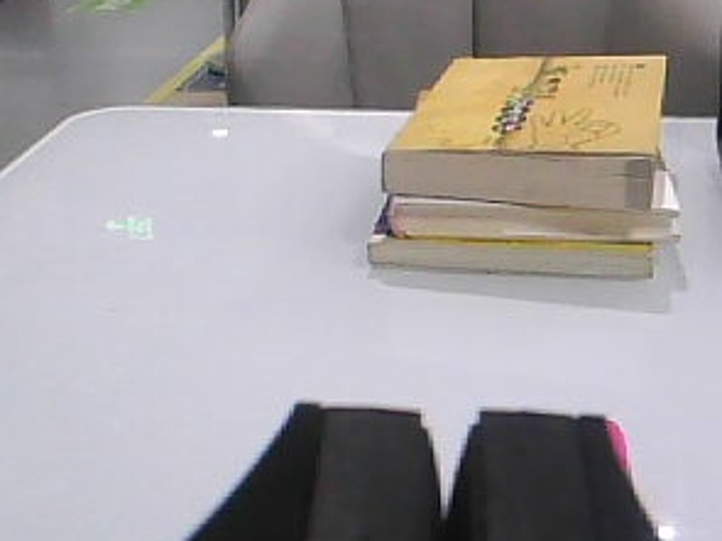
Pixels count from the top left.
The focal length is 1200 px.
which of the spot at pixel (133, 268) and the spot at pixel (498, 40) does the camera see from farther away It would be the spot at pixel (498, 40).
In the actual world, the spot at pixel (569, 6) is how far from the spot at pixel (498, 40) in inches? About 3.0 inches apart.
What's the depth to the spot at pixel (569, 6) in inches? It's roughly 45.1 inches from the lens.
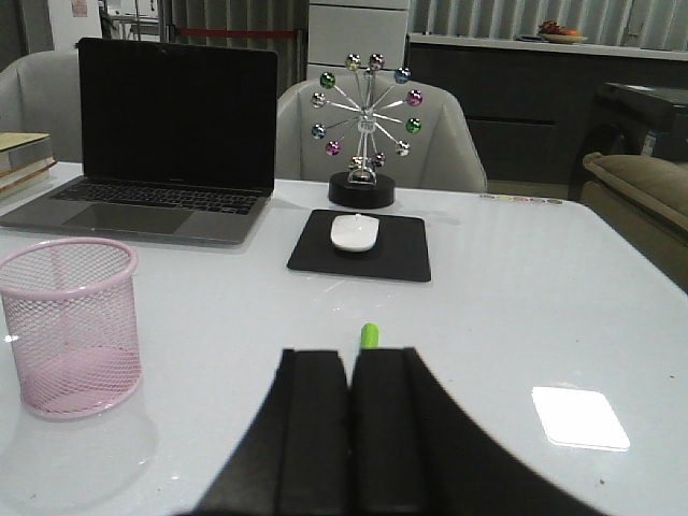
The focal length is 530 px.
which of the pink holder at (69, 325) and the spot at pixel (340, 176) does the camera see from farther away It would be the spot at pixel (340, 176).
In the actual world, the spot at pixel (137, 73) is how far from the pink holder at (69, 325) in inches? About 22.2 inches apart.
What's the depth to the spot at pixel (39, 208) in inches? It's roughly 27.4 inches from the lens.
